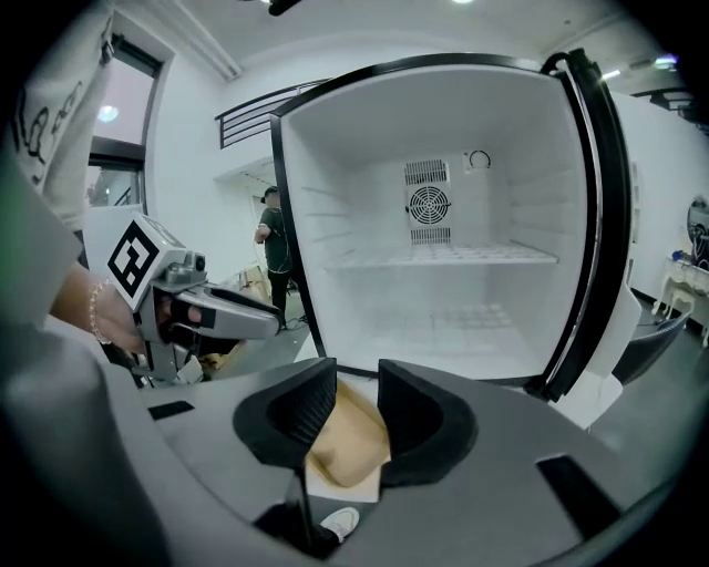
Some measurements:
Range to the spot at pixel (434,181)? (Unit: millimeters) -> 307 mm
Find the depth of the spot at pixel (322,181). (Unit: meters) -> 0.265 m
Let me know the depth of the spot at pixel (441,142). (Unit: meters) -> 0.266 m
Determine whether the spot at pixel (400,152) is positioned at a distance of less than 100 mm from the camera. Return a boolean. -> False
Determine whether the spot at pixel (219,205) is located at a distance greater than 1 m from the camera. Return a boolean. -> True
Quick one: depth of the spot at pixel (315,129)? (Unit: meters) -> 0.203 m
